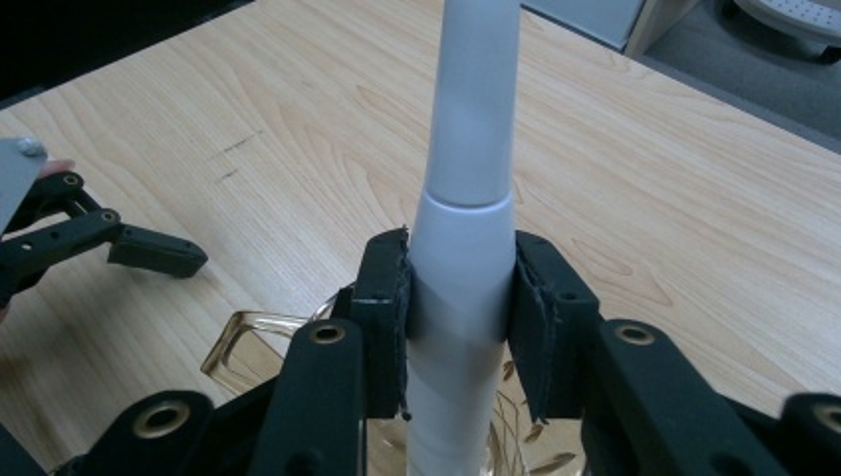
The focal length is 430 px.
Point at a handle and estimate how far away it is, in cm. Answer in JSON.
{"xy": [467, 217], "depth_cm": 8.2}
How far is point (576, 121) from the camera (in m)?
0.309
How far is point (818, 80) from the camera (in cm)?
127.8
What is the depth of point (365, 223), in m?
0.255
